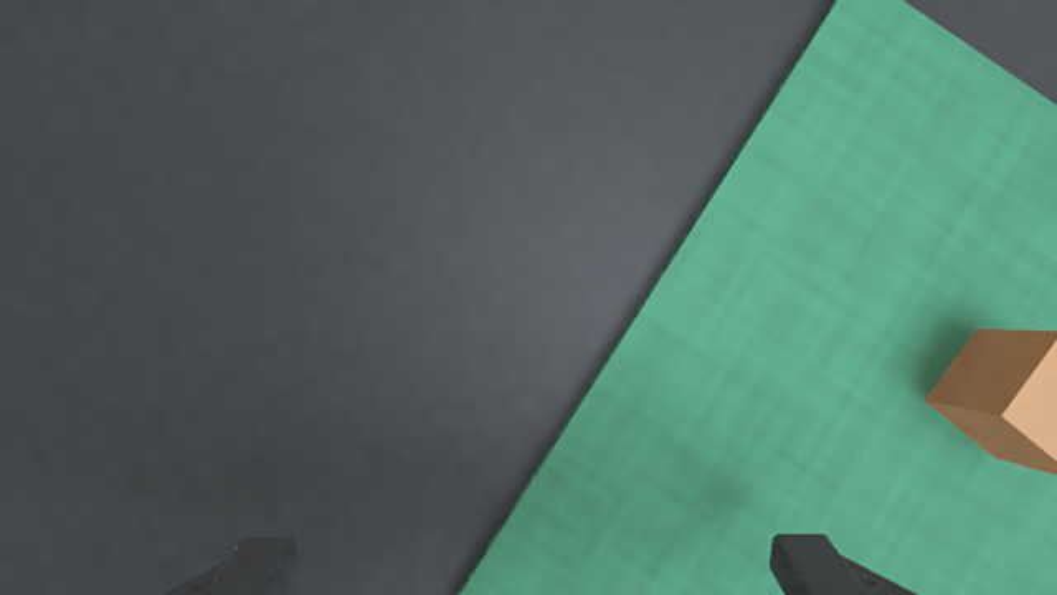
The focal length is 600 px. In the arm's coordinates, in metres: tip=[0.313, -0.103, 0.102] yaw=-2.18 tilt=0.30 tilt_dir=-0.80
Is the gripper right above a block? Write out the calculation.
Block: pixel (1004, 395)
Spot straight below the gripper: (529, 527)
Error right in the picture ≈ 0.079 m
Error up in the picture ≈ 0.025 m
Picture right, in the arm's axes = (cos(yaw), sin(yaw)) = (cos(-2.18), sin(-2.18)) = (-0.572, -0.820)
Picture up, in the arm's axes = (-sin(yaw), cos(yaw)) = (0.820, -0.572)
Move = error right × picture right + error up × picture up = 0.079 × (-0.572, -0.820) + 0.025 × (0.820, -0.572) = (-0.025, -0.079) m
New position = tip + move = (0.313, -0.103) + (-0.025, -0.079) = (0.288, -0.182) m
Distance to move = √((-0.025)² + (-0.079)²) = 0.083 m
Lined up (within 0.02 m)? 0.083 ≥ 0.02, so no
